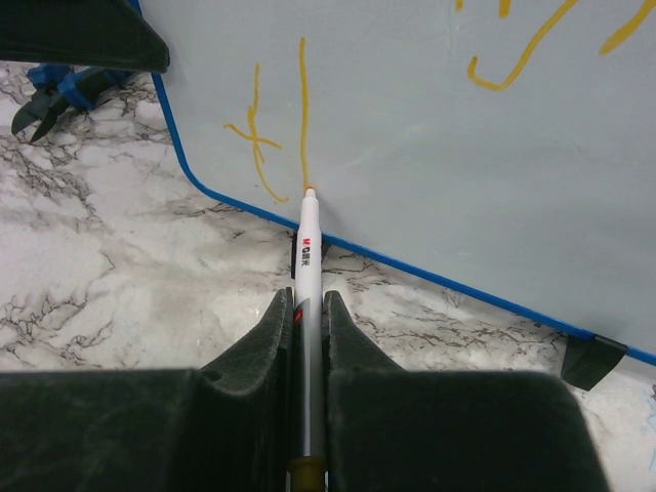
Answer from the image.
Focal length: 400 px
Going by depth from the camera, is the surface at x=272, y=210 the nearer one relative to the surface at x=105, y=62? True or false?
false

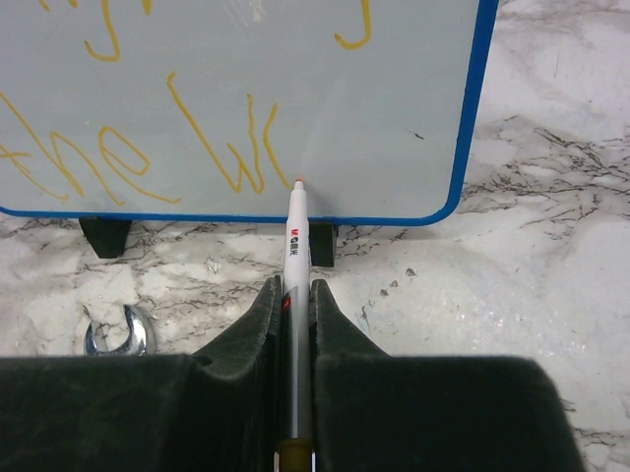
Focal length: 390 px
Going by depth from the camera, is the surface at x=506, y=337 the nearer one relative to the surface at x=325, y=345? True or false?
false

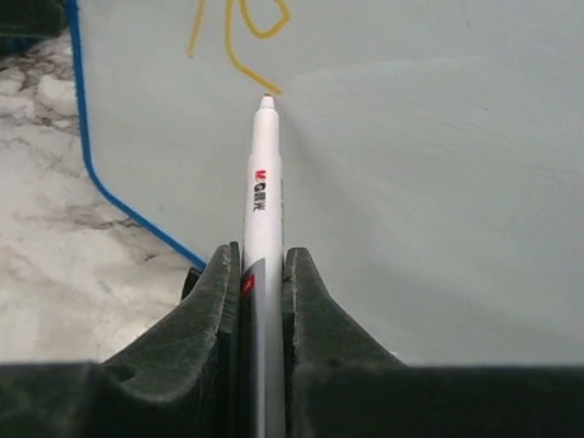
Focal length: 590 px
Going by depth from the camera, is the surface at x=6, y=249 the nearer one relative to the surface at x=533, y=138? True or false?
false

